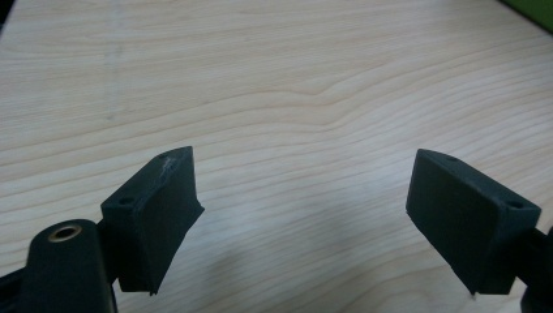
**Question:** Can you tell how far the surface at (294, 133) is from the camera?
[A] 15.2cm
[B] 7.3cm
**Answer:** A

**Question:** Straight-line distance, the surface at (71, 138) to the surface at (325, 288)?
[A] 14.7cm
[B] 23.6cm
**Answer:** A

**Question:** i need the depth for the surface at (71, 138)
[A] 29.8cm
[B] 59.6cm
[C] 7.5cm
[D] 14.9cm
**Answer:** D

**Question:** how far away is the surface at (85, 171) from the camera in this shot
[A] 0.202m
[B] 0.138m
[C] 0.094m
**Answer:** B

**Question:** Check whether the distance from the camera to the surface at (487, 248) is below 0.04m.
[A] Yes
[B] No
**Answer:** B

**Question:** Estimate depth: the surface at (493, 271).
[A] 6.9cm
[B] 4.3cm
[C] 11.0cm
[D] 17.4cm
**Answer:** A

